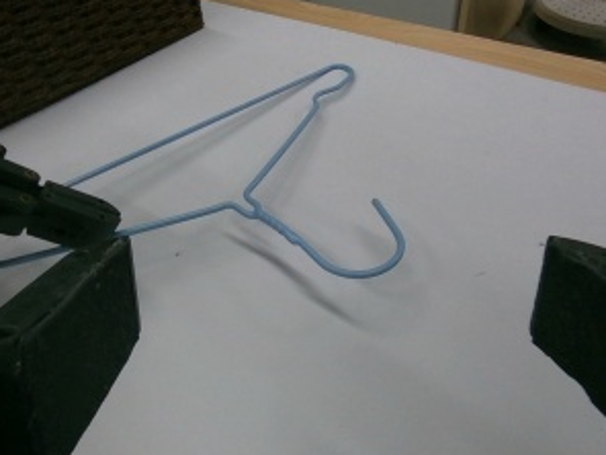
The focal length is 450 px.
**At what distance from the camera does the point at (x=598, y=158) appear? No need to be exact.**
0.30 meters.

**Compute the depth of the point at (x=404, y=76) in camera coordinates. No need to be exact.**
0.39 meters.

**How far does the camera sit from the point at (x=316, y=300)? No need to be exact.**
0.24 meters.

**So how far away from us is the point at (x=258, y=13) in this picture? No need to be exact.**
0.53 meters.

